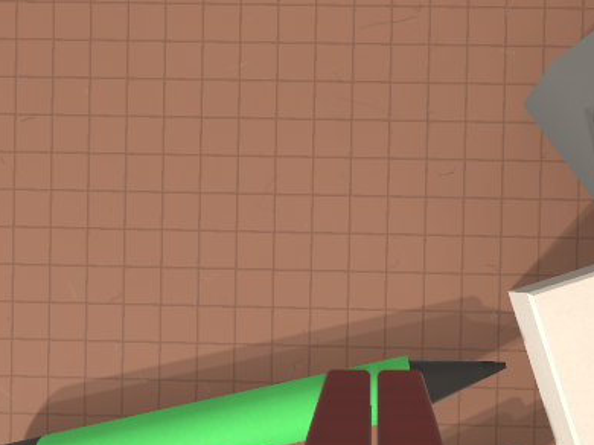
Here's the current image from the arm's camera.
Query: need to line the fingers up with the marker @ column 191, row 433, which way, left or right?
Result: left
Query: Check whether the spot at pixel column 274, row 32 sits less than 80 mm away from the jaw tips.
Result: no
Query: What translation, sideways and vertical only, points the jaws at the spot at pixel column 95, row 194, in millimeters? Count right and down as positive.
Result: [-67, -7]
Query: Should the TCP slide left or right to align with the spot at pixel column 541, row 275?
Result: right
Query: The marker @ column 191, row 433 — how far ahead of the fingertips along the approach axis, in millimeters?
Result: 45
Query: In the approach direction, what's the distance between the fingertips and the spot at pixel column 95, row 194, in millimeters?
Result: 82
